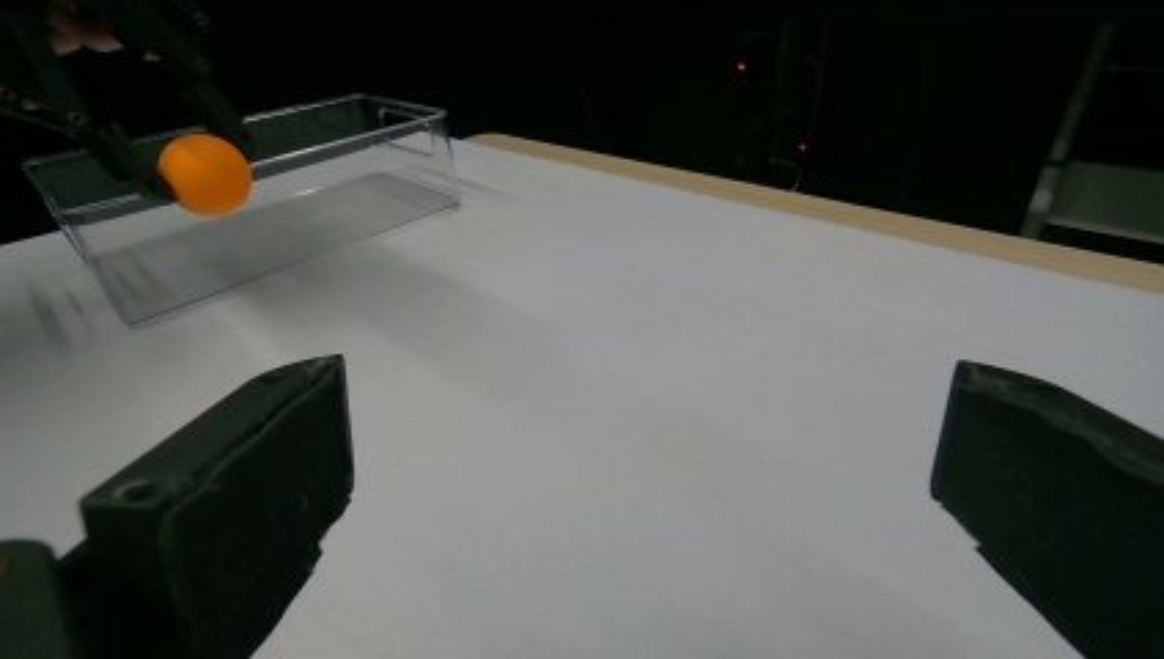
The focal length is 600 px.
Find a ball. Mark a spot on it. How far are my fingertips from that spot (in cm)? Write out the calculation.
Where the fingertips would meet: at (628, 363), depth ≈ 11.2 cm
Ball: at (207, 174), depth ≈ 28.9 cm
Forward = object depth - fingertip depth = 28.9 - 11.2 = 17.7 cm
Right of the fingertips ≈ -19.1 cm
Down from the fingertips ≈ -8.2 cm
Distance = √(forward² + right² + down²) = √(17.7² + (-19.1)² + (-8.2)²) = 27.3 cm
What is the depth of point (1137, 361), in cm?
26.7
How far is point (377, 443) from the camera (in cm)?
26.1
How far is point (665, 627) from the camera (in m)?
0.181
